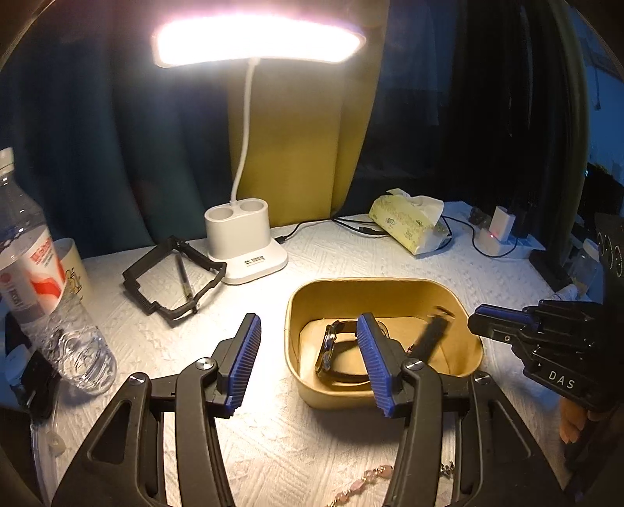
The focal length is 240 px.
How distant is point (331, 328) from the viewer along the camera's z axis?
0.188 meters

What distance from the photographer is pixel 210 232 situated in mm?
295

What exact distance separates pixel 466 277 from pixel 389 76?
1.377ft

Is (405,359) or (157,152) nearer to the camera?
(405,359)

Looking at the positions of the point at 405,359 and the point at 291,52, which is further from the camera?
the point at 291,52

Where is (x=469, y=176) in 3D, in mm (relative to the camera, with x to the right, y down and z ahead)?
(502, -246, 600)

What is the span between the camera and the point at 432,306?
227 mm

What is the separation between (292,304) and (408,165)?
0.468 m

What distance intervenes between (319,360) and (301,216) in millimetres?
288

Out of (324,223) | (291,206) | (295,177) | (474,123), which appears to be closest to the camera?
(295,177)

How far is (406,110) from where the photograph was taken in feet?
1.415

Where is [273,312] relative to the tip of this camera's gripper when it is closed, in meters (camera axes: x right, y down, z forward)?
(-0.039, 0.029, 0.125)

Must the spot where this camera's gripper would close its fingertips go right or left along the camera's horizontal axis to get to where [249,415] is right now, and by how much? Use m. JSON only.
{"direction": "left", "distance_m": 0.048}

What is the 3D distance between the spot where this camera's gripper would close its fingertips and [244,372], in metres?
0.055

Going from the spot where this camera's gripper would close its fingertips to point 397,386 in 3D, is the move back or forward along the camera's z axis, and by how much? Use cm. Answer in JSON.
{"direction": "back", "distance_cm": 6.3}

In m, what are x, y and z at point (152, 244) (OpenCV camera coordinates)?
(-0.268, -0.017, 0.350)

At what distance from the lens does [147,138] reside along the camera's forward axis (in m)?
0.248

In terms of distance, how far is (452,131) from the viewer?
51.1 centimetres

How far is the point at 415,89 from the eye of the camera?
411 mm

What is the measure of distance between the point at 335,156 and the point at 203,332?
1.030 ft

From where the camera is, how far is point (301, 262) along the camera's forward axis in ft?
1.103

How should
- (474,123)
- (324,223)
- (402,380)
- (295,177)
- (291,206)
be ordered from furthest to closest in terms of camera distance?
(474,123), (324,223), (291,206), (295,177), (402,380)

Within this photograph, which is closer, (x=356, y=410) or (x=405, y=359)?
(x=405, y=359)

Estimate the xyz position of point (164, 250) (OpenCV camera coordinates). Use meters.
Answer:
(-0.214, -0.007, 0.311)

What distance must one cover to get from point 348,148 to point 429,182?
1.001 feet

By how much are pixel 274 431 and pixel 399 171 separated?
0.539 m

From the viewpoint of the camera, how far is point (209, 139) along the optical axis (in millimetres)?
305
